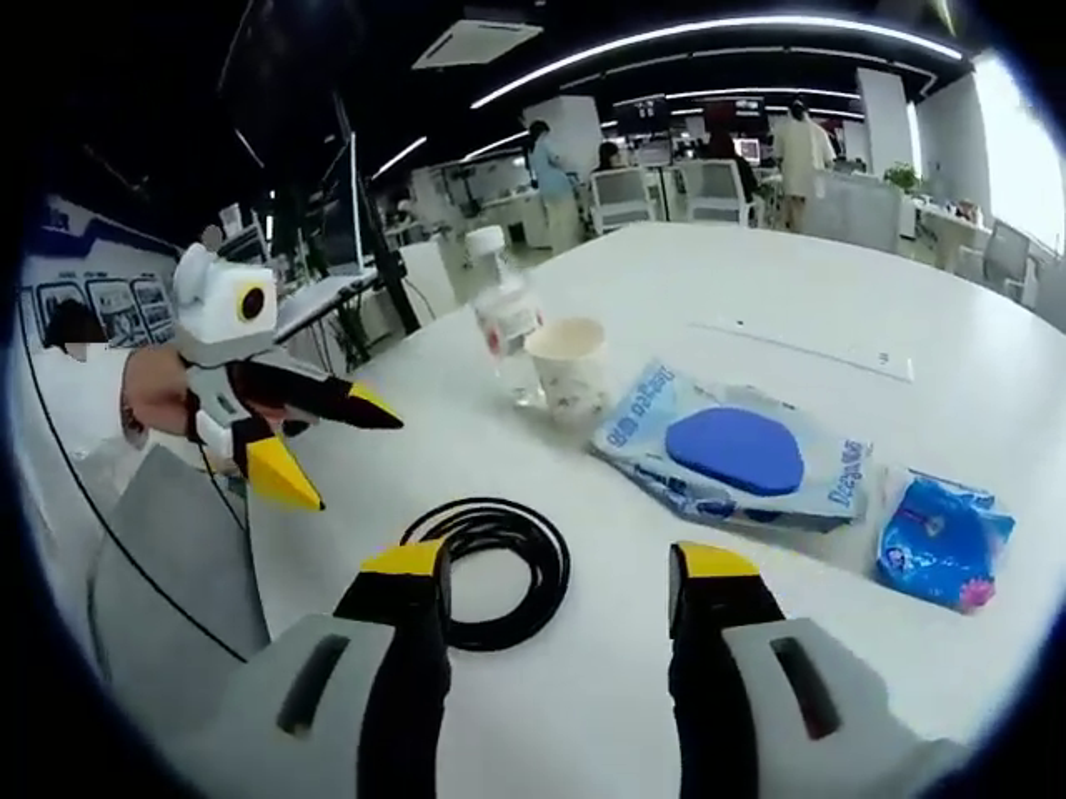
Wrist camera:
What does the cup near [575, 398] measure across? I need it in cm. Probably around 5.2 cm.
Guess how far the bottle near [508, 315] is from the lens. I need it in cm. The depth is 29.6 cm.
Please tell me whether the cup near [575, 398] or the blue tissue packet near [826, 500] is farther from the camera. I'd go with the cup.
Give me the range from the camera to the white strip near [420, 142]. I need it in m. Somewhere near 4.062 m.
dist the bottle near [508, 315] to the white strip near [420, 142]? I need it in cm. Estimated: 558.2 cm.
